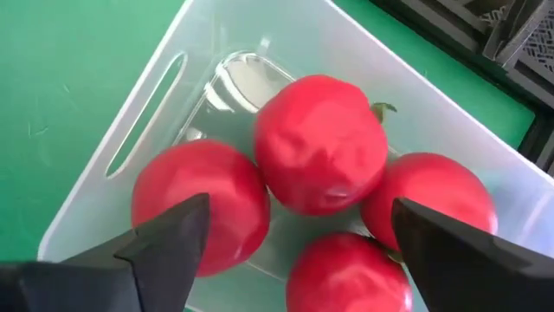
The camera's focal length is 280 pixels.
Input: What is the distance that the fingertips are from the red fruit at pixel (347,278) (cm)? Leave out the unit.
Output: 5.5
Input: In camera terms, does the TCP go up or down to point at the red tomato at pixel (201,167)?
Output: up
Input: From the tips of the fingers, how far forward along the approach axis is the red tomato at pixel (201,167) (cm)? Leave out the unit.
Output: 1.3
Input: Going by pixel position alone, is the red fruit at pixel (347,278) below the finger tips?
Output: yes
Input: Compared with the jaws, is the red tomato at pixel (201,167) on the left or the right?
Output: left
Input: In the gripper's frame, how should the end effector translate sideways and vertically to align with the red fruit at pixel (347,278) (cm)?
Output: right by 2.4, down by 4.8
